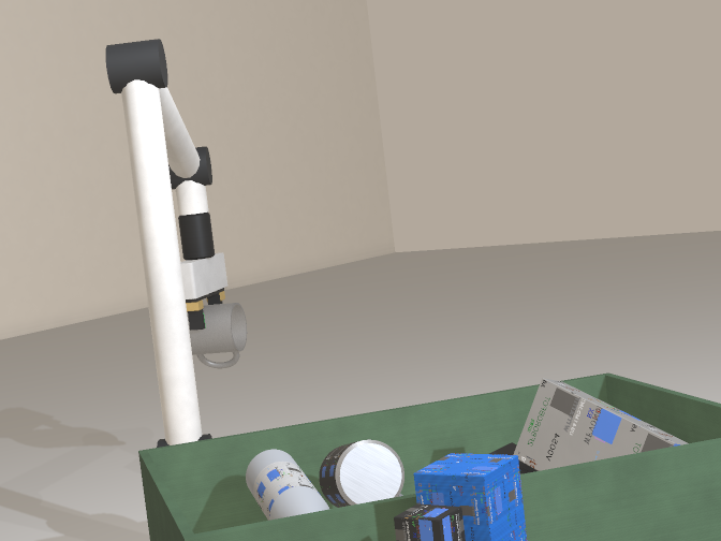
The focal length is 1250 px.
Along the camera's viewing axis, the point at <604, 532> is 116.2 cm out.
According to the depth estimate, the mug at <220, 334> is 187.8 cm from the camera.
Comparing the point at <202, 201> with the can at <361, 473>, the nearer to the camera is the can at <361, 473>.
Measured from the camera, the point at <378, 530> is 110.2 cm away.
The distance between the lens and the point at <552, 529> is 114.8 cm.
